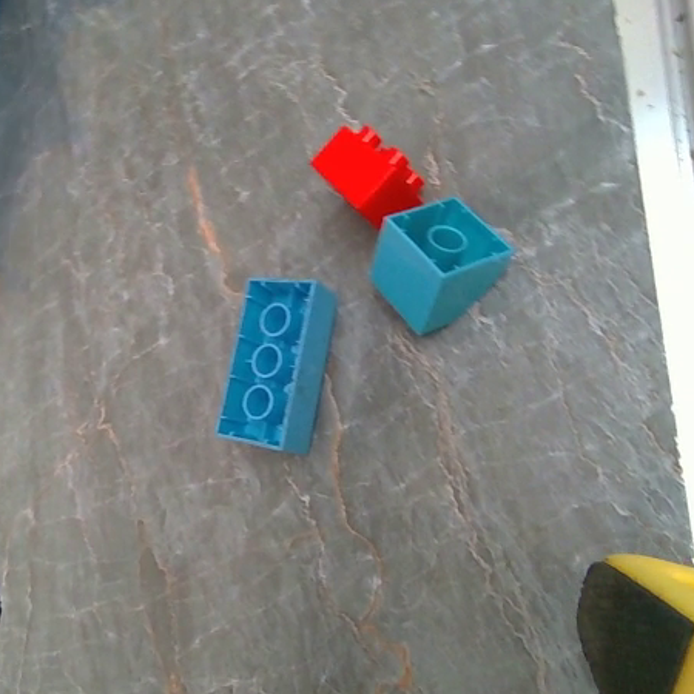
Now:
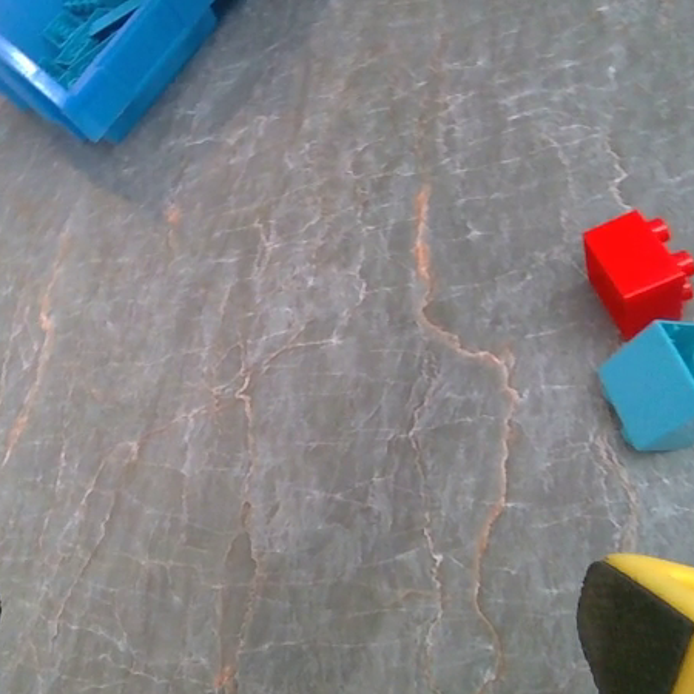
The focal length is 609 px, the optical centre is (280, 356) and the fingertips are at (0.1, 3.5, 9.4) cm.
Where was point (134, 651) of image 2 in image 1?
out of view
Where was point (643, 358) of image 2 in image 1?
[392, 255]
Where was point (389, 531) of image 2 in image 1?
[260, 492]
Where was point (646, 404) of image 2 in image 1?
[409, 293]
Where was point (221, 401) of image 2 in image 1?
[88, 438]
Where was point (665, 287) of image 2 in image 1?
[388, 185]
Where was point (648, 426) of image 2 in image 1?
[417, 311]
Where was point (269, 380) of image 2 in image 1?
[120, 401]
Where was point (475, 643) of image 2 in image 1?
[357, 559]
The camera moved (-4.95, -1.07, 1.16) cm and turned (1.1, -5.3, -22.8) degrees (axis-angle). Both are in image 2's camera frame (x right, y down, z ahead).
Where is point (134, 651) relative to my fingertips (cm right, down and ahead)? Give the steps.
In image 1: out of view, so can't triangulate
Depth by eye: about 26.3 cm
Right of the camera: about -6.4 cm
Down from the camera: about 12.9 cm
Offset = (right, down, depth) - fingertips = (-6.4, 12.9, 26.3) - (0.1, 3.5, 9.4) = (-6.5, 9.4, 16.9) cm
Between the fingers? no
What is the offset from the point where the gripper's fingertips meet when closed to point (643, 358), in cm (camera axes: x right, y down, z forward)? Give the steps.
In image 1: (392, 255)
Lens distortion: small
Corrected for the turn = (392, 255) rotated by (-1.1, 5.3, 22.8) degrees = (479, 328)
Parallax in x = 479 - 643 = -164 px
Pixels from centre = 479 - 280 = 199 px
Depth = (focal length * move right - pixels from centre * move ahead) / parallax = (609 * (-4.95) - 199 * 1.16) / (-164) = (-3014.55 - 230.84) / (-164) = -3245.39 / (-164) = 19.8 cm
Right of the camera = (x - centre x) * depth / focal length = (643 - 280) * 19.8 / 609 = 11.8 cm
Down from the camera = (y - centre y) * depth / focal length = (358 - 356) * 19.8 / 609 = 0.1 cm
Offset = (right, down, depth) - fingertips = (11.8, 0.1, 19.8) - (0.1, 3.5, 9.4) = (11.7, -3.4, 10.4) cm
Between the fingers? no
